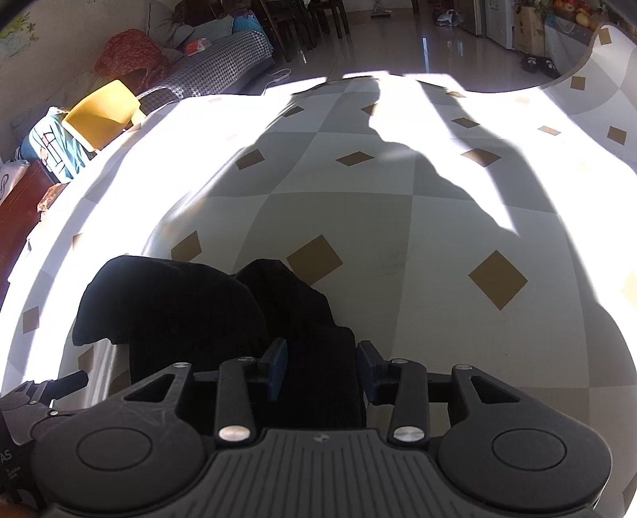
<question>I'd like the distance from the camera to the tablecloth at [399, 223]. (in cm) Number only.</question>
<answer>28.4</answer>
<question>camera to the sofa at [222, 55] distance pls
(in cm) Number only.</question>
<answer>119.4</answer>
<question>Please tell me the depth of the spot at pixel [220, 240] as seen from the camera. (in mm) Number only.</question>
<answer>331</answer>
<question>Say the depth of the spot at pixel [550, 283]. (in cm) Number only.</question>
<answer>20.6</answer>
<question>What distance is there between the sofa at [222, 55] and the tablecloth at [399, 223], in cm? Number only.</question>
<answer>156.9</answer>
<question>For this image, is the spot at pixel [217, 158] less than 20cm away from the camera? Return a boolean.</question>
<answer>False</answer>
